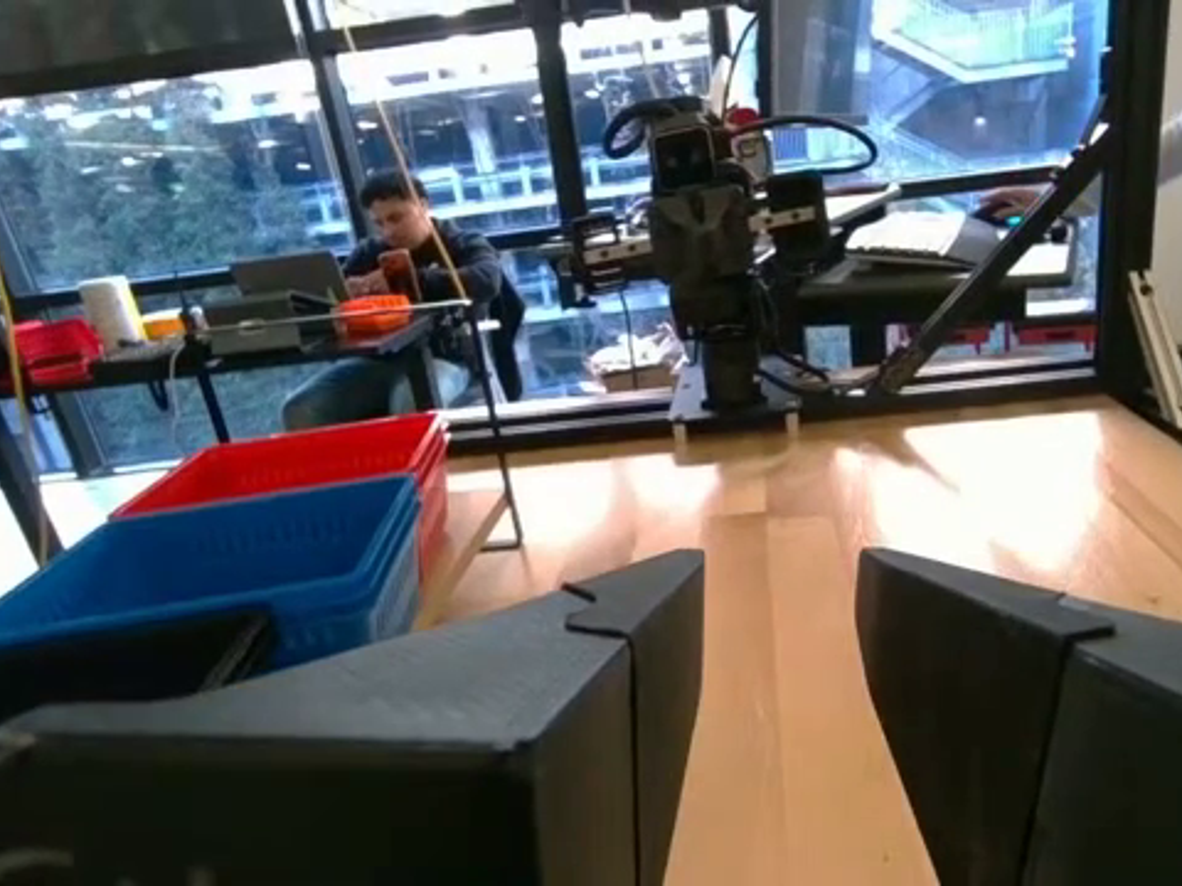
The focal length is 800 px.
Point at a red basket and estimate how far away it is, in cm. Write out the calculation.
Location: (60, 348)
Opposite edges: (19, 356), (100, 348)
Apparent size = √((100 − 19)² + (356 − 348)²) = 81 px
Physical size ≈ 17.3 cm
Distance from the camera = focal length × physical size ÷ apparent size = 800 × 17.3 ÷ 81 = 170.9 cm
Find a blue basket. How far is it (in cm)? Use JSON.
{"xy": [301, 552], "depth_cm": 44.6}
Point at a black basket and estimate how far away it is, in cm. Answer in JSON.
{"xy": [171, 660], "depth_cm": 32.9}
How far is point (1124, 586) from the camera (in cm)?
44.6
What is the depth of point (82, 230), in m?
2.691
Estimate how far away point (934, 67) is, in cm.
264.3
